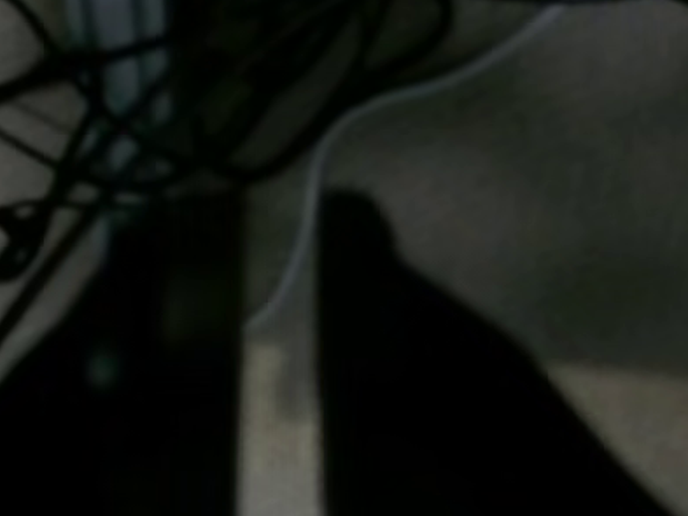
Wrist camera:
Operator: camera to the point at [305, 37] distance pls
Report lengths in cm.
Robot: 67.2 cm.
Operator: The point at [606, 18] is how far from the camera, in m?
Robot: 0.758 m.
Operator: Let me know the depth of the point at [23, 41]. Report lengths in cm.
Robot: 73.5 cm.
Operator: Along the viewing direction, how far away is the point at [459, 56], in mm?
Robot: 775 mm.
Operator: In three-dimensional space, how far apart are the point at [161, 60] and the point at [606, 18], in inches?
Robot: 13.4 in.
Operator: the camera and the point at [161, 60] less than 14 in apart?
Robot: No.
